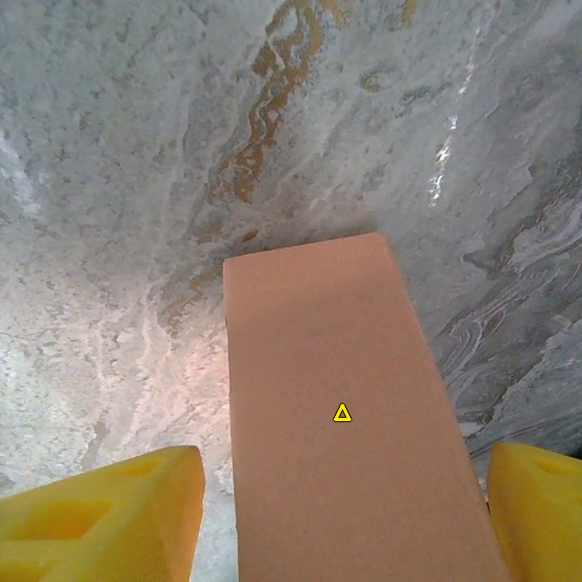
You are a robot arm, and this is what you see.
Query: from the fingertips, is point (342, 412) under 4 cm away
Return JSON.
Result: {"answer": true}
